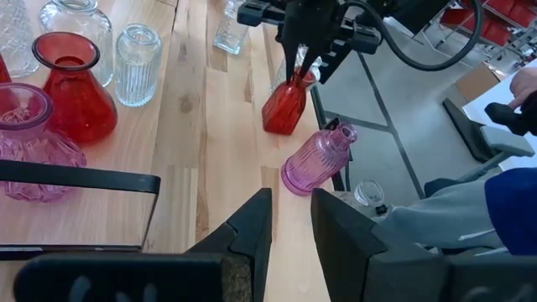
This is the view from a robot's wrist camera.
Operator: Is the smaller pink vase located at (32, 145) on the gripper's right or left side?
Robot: left
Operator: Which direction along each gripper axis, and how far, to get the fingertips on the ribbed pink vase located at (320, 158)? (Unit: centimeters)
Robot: right: 5.5 cm, then down: 7.5 cm, then forward: 24.1 cm
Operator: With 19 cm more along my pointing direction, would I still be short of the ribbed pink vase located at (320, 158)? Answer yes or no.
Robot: yes
